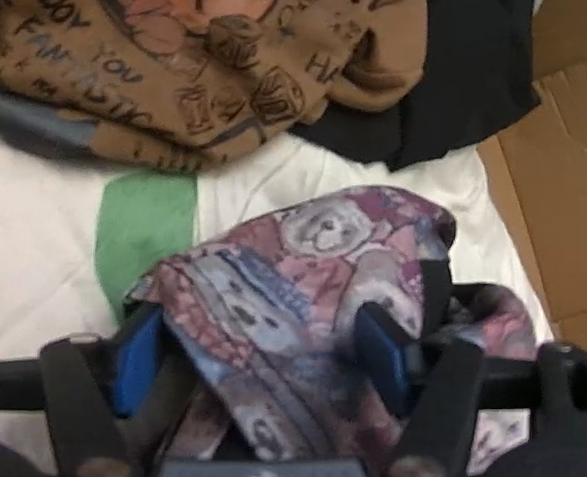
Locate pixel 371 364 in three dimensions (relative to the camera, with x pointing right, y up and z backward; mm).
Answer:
(18, -29, -120)

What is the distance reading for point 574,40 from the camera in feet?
1.583

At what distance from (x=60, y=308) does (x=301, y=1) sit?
0.161 metres

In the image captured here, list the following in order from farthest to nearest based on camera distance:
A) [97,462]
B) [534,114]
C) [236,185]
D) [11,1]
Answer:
[534,114]
[236,185]
[11,1]
[97,462]

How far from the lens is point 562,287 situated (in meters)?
0.577

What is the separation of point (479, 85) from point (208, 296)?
0.249 metres

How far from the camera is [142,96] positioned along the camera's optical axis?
18.3cm

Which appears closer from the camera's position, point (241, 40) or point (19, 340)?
point (19, 340)

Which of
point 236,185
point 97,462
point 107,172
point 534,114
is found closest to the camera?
point 97,462

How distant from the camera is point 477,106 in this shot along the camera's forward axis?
322 mm

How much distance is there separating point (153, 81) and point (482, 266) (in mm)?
299

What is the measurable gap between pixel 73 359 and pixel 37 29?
0.129m

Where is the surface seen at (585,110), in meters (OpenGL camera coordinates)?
(0.322, 0.133, -0.514)

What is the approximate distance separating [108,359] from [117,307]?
0.296 feet

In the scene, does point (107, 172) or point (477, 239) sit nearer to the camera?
point (107, 172)

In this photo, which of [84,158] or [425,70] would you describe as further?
[425,70]

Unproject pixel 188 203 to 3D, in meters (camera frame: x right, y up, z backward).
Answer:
(-0.042, 0.014, -0.213)

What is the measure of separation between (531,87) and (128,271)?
0.996ft

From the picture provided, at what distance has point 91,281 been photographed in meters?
0.179

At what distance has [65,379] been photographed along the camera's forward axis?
0.082 metres

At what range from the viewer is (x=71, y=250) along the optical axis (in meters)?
0.177

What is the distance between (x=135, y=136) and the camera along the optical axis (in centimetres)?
18.6

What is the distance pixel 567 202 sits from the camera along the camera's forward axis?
1.825 feet
